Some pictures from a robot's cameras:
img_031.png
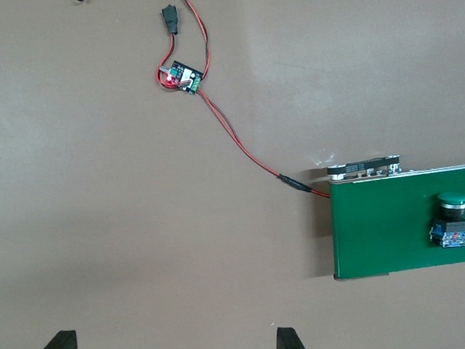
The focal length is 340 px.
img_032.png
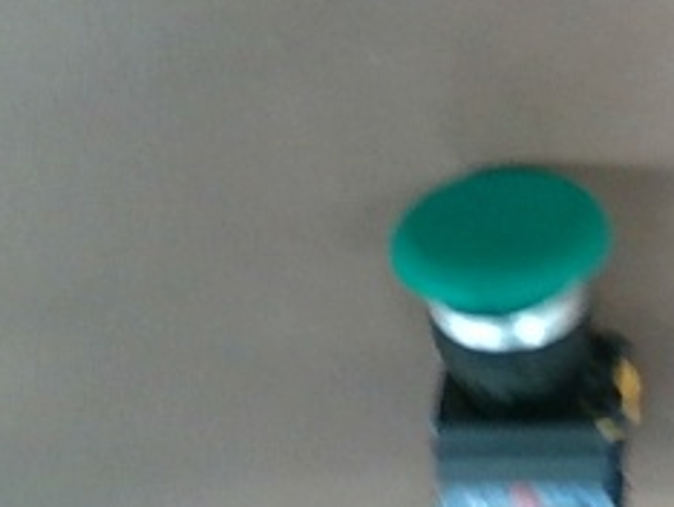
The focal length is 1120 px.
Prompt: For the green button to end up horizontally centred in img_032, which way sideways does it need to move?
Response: left

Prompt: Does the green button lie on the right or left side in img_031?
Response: right

